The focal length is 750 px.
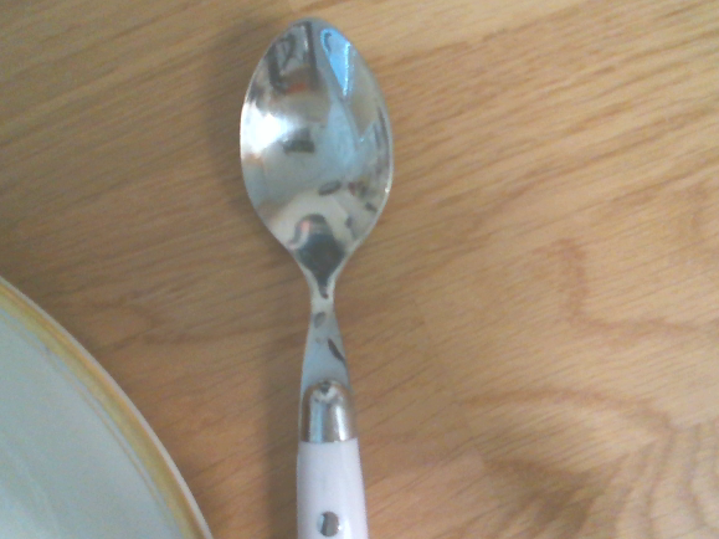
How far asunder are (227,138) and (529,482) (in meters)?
0.110

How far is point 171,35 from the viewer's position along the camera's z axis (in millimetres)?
185

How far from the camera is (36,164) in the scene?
0.182 metres

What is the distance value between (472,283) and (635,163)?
0.050 metres

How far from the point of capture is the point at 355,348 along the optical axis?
0.181m

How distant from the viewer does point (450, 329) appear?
182 mm

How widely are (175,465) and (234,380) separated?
0.078 ft

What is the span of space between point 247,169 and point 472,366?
7.1 centimetres

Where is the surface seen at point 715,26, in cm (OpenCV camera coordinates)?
(8.9, -6.1, 19.0)

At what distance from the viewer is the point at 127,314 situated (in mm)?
180

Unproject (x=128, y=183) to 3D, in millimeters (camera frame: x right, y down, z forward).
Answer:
(-56, -21, 182)

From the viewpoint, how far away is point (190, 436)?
17.8 centimetres

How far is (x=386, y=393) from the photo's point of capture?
180mm

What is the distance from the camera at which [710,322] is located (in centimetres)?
18.4

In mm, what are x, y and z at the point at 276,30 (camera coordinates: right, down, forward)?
(-21, -59, 187)

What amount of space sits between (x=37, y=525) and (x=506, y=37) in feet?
0.511

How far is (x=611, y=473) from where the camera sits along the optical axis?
18.0 centimetres

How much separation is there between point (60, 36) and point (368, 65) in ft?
0.247
